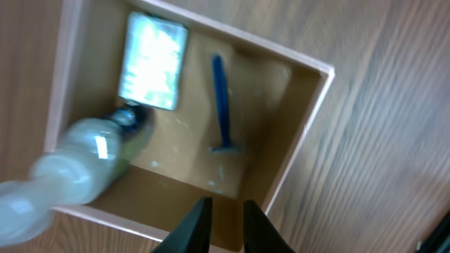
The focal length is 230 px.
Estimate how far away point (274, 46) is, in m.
0.16
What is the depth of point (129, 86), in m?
0.24
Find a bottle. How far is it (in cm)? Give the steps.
Position in the image: (74, 171)
Edge pixels: (54, 152), (93, 200)
Size in pixels = √((93 - 54)² + (200 - 152)²) = 62 px
Physical size ≈ 4.6 cm
Depth = focal length · physical size / size in pixels = 230 · 4.6 / 62 = 17.1 cm
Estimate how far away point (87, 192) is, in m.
0.17
